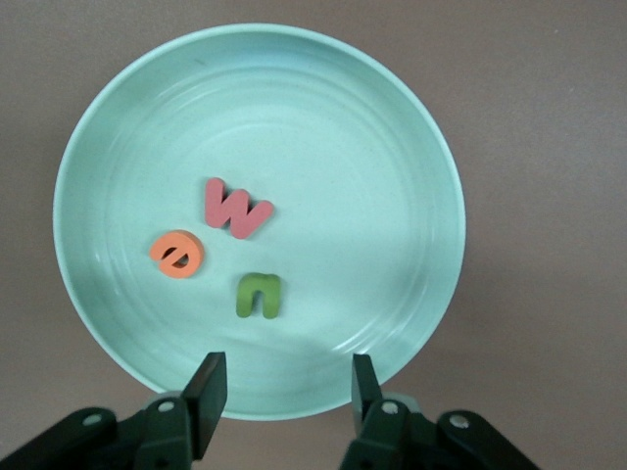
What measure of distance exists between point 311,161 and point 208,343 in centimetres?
11.9

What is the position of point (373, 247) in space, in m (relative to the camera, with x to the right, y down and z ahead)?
(0.032, 0.006, 0.210)

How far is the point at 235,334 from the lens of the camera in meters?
0.220

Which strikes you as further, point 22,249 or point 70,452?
point 22,249

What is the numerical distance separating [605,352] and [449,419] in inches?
7.78

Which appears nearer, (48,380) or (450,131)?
(450,131)

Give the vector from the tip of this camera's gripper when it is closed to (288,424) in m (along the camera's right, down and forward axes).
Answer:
(-0.007, 0.059, 0.075)

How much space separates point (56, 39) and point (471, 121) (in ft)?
0.699

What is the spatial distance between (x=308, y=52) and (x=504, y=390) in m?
0.231

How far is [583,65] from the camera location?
0.197 meters

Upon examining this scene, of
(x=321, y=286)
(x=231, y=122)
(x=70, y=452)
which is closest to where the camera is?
(x=70, y=452)

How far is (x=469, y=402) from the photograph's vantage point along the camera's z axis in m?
0.242

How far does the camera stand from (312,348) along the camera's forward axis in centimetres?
22.3

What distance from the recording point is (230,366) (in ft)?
0.721

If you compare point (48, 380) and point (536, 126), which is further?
point (48, 380)

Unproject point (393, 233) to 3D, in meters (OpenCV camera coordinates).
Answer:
(0.042, -0.002, 0.207)

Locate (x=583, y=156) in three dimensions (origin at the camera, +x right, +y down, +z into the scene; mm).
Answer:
(149, -45, 209)

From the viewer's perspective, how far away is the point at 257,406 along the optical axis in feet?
0.706

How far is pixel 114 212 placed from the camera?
19.4cm

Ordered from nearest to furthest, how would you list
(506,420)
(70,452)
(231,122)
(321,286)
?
(70,452), (231,122), (321,286), (506,420)

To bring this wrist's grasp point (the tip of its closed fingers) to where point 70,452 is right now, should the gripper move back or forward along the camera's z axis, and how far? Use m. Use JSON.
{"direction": "back", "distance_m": 0.068}

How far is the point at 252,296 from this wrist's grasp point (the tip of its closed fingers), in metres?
0.060

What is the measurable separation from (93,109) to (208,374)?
0.124m

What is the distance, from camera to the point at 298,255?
20.9 cm

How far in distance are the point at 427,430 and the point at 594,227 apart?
7.07 inches

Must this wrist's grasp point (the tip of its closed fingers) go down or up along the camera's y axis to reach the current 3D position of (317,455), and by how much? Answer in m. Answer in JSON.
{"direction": "down", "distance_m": 0.084}

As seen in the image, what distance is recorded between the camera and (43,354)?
221mm
